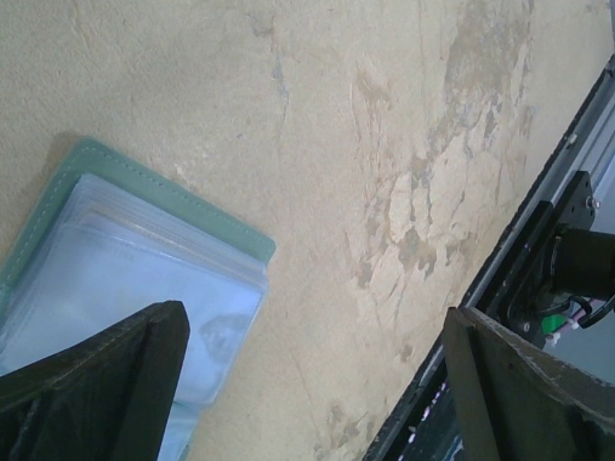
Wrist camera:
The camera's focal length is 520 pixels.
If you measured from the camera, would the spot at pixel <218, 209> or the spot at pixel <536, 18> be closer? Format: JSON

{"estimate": "spot at pixel <218, 209>"}

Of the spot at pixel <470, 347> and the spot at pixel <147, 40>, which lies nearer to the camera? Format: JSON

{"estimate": "spot at pixel <470, 347>"}

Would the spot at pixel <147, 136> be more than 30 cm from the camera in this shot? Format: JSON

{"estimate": false}

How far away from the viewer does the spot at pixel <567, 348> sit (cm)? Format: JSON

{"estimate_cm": 57.1}

